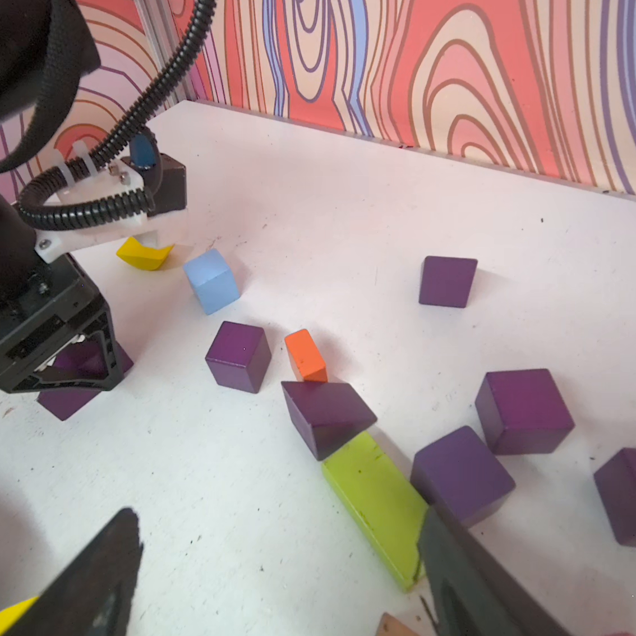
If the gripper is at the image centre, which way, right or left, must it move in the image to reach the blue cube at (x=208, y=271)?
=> left
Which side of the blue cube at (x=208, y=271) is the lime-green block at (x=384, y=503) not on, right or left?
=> left
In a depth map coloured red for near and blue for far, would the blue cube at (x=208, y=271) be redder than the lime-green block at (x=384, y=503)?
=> no
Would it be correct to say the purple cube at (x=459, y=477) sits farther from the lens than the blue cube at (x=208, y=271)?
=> no
